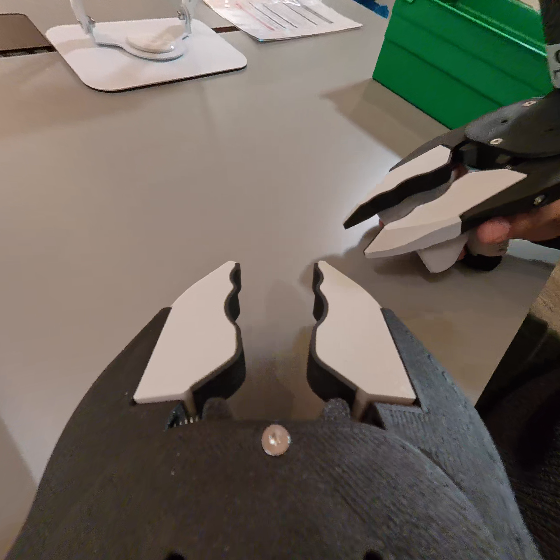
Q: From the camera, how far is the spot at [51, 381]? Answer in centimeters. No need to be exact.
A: ~14 centimeters
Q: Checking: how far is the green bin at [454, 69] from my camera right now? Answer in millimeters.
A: ~317 millimeters
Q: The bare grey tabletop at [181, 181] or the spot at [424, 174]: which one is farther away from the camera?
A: the bare grey tabletop at [181, 181]
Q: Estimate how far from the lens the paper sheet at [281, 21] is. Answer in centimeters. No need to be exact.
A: ~46 centimeters
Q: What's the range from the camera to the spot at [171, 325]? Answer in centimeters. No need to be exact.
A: ~8 centimeters
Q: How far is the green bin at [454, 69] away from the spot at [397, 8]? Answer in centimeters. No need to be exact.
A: ~12 centimeters
